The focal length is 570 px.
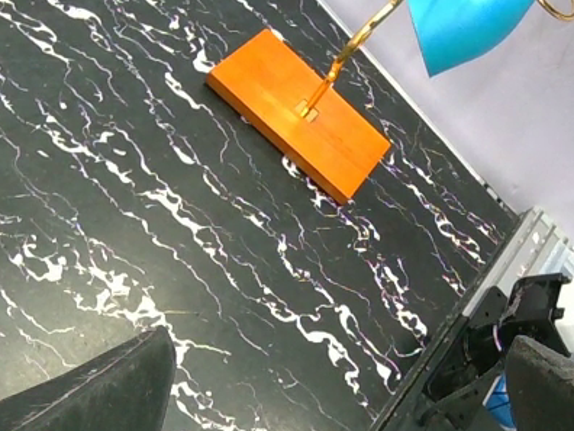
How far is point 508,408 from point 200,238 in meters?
0.401

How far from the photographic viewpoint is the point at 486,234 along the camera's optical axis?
770 mm

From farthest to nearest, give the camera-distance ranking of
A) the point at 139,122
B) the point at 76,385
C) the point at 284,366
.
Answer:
1. the point at 139,122
2. the point at 284,366
3. the point at 76,385

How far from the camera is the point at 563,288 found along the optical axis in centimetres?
55.3

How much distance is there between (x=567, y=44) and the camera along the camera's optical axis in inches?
26.83

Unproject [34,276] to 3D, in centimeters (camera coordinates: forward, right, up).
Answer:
(49.7, -21.2, -5.2)

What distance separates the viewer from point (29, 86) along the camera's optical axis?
57.8 cm

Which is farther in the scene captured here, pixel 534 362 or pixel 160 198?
pixel 160 198

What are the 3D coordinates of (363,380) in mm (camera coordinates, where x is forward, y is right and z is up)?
(583, 80, -174)

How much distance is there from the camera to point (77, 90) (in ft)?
1.960

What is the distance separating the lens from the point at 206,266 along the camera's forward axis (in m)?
0.568

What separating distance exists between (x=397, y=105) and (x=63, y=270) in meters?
0.501

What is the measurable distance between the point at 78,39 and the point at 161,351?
0.560 m

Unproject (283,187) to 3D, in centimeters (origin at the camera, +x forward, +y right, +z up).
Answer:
(65.3, -0.3, 3.0)

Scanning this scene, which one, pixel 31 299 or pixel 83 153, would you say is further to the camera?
pixel 83 153

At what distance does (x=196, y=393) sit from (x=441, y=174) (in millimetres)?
459

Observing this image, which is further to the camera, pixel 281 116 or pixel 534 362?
pixel 281 116

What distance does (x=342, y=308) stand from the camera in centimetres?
61.3

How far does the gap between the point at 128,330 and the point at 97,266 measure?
0.064m

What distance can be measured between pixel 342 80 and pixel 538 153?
0.296 meters

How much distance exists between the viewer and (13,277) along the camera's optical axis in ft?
1.607

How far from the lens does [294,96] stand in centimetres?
69.4

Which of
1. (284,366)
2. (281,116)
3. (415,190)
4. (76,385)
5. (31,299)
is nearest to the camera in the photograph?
(76,385)
